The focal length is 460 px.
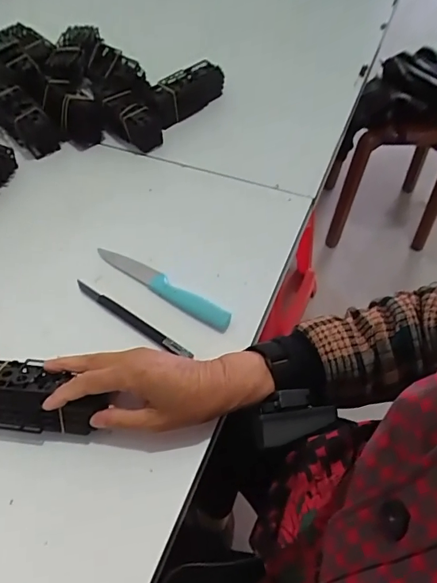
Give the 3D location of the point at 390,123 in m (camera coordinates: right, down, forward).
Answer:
(0.461, -0.450, 1.238)

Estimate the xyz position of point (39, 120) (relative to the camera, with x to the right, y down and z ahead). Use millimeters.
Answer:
(-246, -236, 634)

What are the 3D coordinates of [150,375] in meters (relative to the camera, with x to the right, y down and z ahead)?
(-0.055, 0.068, 0.372)

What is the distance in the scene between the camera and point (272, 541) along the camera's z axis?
0.50 metres

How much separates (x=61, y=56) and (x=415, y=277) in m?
1.28

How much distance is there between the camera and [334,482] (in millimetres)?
509

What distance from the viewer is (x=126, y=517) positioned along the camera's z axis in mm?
522

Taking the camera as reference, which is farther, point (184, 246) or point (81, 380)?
point (184, 246)

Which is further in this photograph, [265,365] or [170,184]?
[170,184]

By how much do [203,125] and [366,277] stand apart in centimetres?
98.9

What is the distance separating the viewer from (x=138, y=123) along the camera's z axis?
63.3cm

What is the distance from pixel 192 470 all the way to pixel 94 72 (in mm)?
608

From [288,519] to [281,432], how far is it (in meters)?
0.15

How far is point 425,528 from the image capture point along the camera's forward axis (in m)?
0.23

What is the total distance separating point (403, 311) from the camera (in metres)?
0.43

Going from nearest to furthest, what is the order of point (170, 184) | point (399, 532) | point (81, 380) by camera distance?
point (399, 532) < point (81, 380) < point (170, 184)

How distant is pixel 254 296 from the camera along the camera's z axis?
877 millimetres

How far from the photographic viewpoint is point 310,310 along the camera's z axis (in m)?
1.55

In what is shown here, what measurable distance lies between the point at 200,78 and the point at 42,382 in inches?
19.76

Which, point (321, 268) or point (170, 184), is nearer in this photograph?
point (170, 184)

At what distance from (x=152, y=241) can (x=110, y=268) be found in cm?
19.4

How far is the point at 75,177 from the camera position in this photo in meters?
0.64

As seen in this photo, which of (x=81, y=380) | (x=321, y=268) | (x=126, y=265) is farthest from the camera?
(x=321, y=268)
